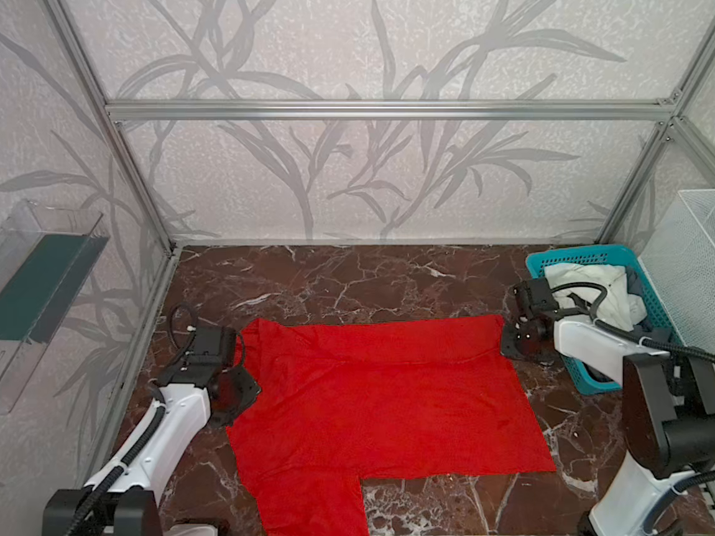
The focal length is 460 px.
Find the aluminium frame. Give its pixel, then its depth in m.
(114, 111), 0.964 m
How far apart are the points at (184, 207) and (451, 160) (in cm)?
69.3
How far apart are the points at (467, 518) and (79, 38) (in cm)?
113.2
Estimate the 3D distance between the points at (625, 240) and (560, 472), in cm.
66.0
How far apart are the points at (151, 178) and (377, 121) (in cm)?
57.1
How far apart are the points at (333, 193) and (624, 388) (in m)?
0.825
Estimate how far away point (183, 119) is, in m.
1.012
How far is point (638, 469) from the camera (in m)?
0.539
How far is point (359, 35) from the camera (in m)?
0.882
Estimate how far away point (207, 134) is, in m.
1.036
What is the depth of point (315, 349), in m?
1.024
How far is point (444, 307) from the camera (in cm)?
110.8
